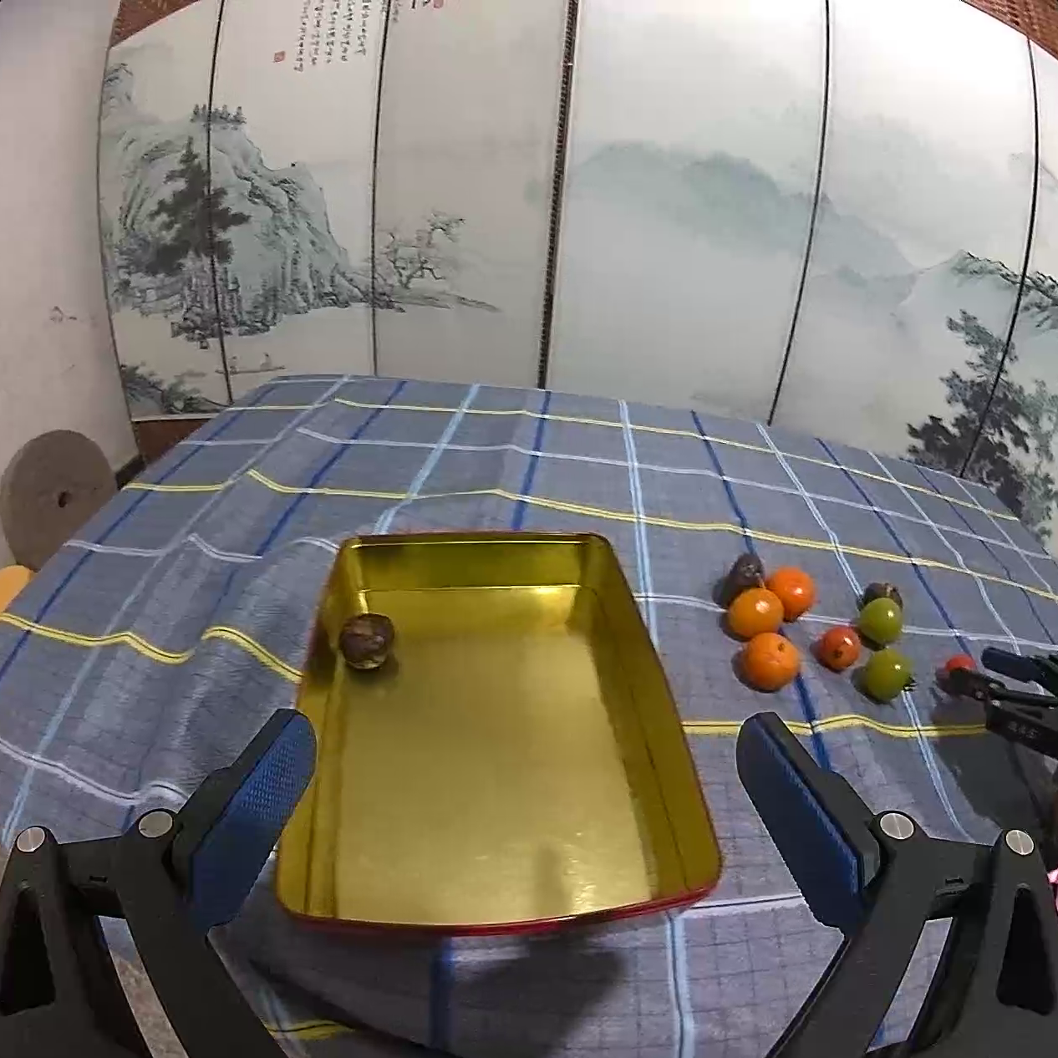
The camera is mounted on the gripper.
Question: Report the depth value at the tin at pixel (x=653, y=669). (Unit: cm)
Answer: 25.4

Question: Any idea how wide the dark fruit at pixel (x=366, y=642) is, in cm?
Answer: 3.3

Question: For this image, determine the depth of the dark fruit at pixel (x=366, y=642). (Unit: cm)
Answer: 28.7

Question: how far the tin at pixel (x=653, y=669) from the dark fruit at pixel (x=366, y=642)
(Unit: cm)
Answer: 16.1

